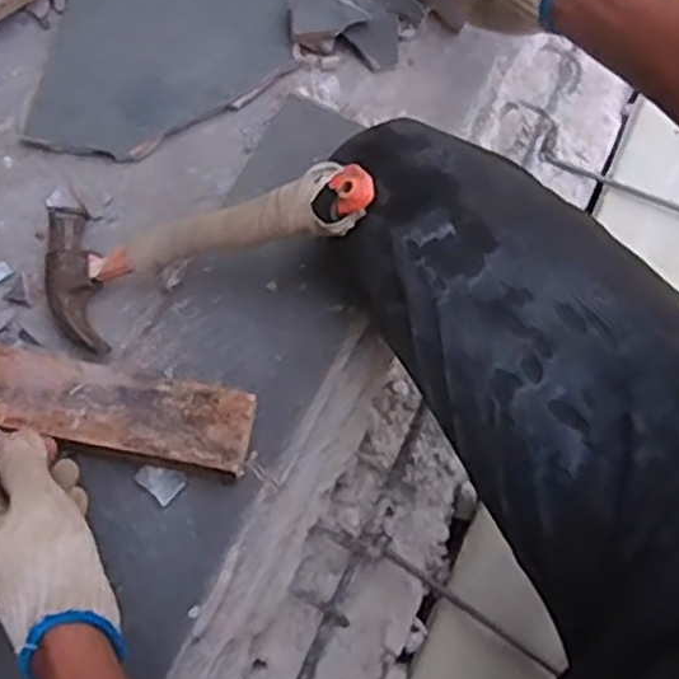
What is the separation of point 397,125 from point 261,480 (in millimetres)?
280

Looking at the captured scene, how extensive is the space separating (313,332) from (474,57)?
30.3 cm

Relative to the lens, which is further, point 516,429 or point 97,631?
point 516,429

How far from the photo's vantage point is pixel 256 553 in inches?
25.15

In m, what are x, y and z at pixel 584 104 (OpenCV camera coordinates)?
(0.256, -0.247, 0.856)

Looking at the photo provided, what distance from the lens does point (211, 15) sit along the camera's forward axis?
27.95 inches

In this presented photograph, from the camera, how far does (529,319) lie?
51.3cm

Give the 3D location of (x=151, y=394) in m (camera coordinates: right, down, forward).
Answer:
(-0.136, 0.038, 0.607)

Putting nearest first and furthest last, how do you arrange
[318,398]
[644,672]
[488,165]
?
[644,672]
[488,165]
[318,398]

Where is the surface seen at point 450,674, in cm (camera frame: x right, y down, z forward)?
(8.9, 26.8, 73.1)

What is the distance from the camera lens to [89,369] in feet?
2.012

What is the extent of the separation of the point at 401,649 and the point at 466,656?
0.174 ft

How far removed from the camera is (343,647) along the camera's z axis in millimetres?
744

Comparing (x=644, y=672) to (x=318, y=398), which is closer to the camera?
(x=644, y=672)

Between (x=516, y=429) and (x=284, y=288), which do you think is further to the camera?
(x=284, y=288)

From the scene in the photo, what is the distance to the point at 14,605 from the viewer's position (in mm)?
476

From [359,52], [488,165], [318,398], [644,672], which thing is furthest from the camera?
[359,52]

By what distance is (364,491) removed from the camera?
0.754 meters

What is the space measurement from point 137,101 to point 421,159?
0.956 ft

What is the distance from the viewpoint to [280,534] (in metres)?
0.653

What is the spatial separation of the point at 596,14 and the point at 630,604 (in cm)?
35.7

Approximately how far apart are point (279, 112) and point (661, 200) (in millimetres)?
402

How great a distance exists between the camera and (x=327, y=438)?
26.34 inches
